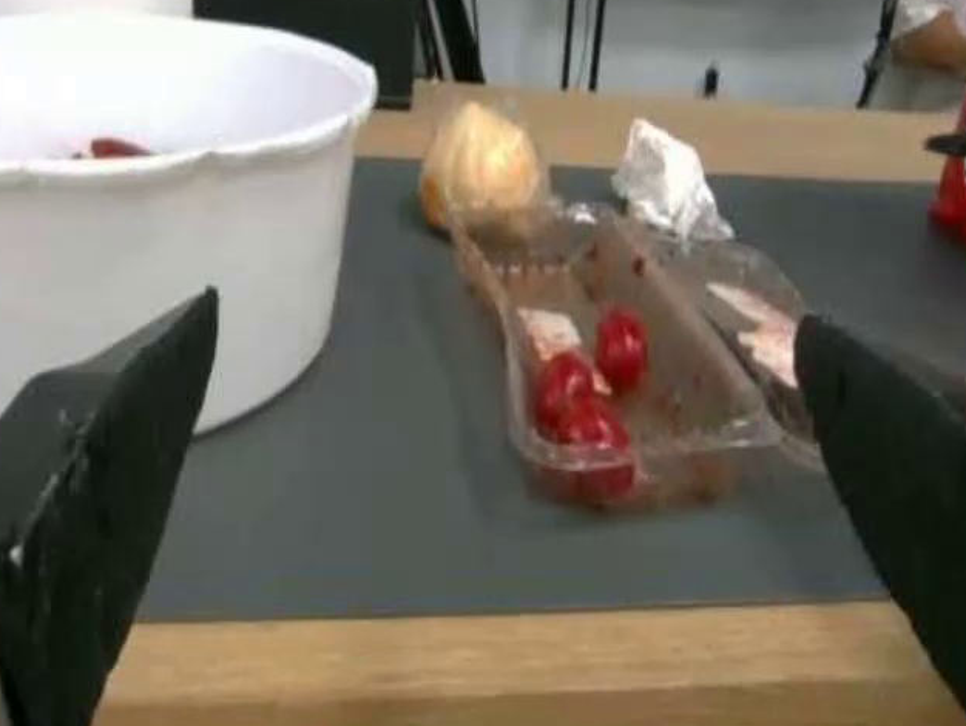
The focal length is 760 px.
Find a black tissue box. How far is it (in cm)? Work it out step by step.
Location: (355, 8)
Edges: (194, 16), (414, 36)
Size in pixels = sqrt((414 - 194)**2 + (36 - 16)**2) = 221 px
True size ~ 19.4 cm
Distance = focal length * true size / size in pixels = 760 * 19.4 / 221 = 66.7 cm
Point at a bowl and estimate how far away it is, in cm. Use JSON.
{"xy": [6, 255], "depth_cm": 23.2}
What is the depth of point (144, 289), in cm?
25.0
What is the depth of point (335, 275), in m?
0.34
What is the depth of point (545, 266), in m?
0.43
